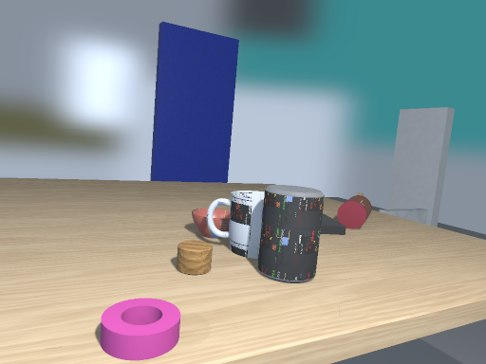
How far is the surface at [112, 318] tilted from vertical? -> Approx. 90 deg
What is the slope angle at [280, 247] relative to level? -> Approx. 90 deg
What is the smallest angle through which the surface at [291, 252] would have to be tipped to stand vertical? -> Approx. 0 deg
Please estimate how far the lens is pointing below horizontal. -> Approx. 6 deg
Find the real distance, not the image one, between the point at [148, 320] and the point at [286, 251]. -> Approx. 0.18 metres
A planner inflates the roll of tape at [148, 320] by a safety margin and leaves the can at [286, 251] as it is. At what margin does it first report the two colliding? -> Approx. 0.15 metres
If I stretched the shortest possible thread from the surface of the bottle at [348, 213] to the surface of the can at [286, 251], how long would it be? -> Approx. 0.30 metres
